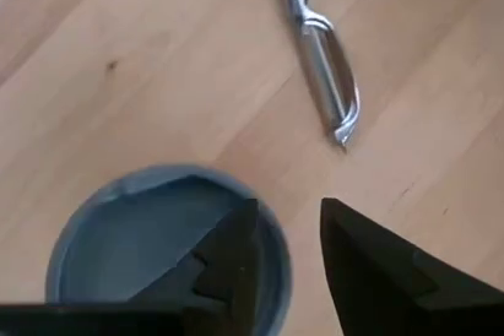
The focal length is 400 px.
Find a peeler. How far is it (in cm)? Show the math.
Position in the image: (326, 68)
Endpoints: (299, 42), (334, 28)
Apparent size = √((334 − 299)² + (42 − 28)²) = 38 px
Actual size ≈ 1.7 cm
Distance from the camera = focal length × actual size ÷ apparent size = 400 × 1.7 ÷ 38 = 17.9 cm
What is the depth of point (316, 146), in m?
0.195
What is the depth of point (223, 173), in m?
0.189
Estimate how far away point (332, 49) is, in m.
0.182
